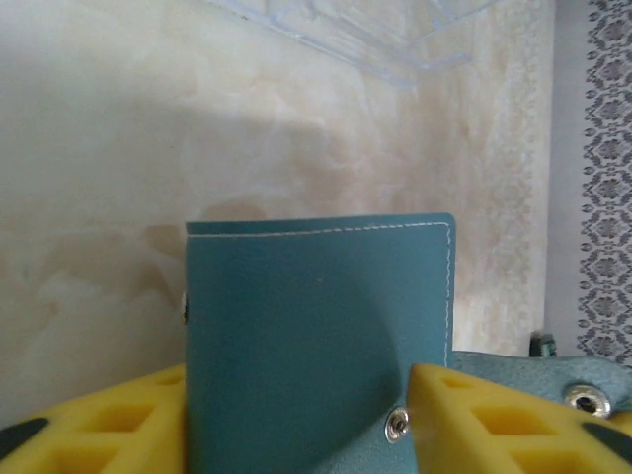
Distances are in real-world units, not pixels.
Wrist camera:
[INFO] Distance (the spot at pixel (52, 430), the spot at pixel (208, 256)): 4 cm.
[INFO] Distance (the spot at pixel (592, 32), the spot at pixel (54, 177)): 78 cm.
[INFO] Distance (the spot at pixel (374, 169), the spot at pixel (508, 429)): 12 cm.
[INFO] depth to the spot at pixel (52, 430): 6 cm.
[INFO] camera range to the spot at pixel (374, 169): 17 cm.
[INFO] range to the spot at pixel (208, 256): 6 cm.
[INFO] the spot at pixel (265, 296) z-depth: 7 cm.
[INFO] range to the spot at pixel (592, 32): 59 cm.
